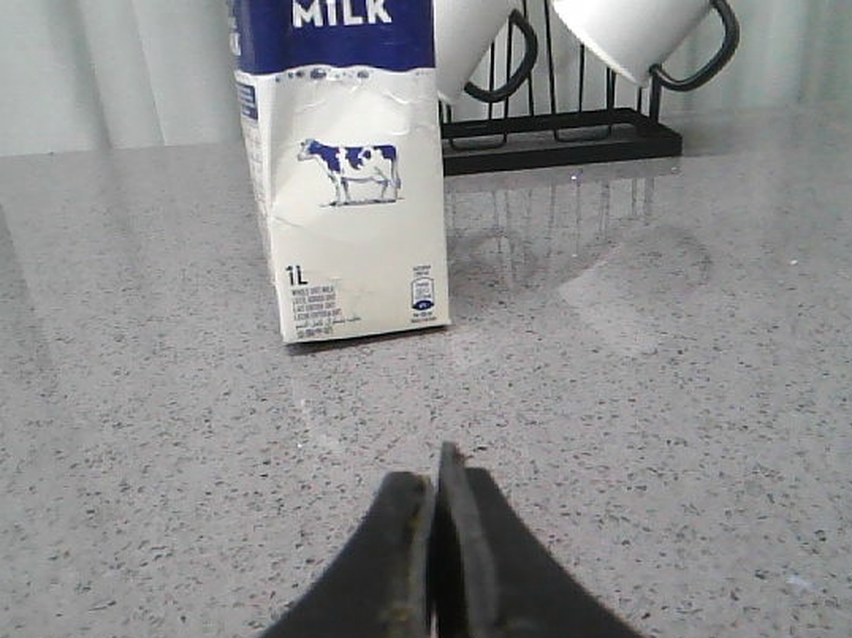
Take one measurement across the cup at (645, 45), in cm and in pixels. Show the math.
Physical size ≈ 10.1 cm
Edges: (585, 45), (737, 45)
Size in pixels = 737 - 585 = 152 px
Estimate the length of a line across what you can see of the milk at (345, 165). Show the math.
Physical size ≈ 7.5 cm
Edges: (251, 172), (440, 159)
Size in pixels = √((440 - 251)² + (172 - 159)²) = 189 px
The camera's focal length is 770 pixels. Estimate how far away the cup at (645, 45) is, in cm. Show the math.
Distance = focal length · physical size / size in pixels = 770 · 10.1 / 152 = 51.2 cm
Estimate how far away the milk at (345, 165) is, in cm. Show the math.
Distance = focal length · physical size / size in pixels = 770 · 7.5 / 189 = 30.6 cm
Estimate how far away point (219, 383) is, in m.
0.32
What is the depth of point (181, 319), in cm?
37.8
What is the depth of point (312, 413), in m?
0.29
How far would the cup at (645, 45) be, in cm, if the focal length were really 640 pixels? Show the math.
Distance = focal length · physical size / size in pixels = 640 · 10.1 / 152 = 42.5 cm
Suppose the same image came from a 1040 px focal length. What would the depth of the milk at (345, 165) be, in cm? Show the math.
Distance = focal length · physical size / size in pixels = 1040 · 7.5 / 189 = 41.3 cm
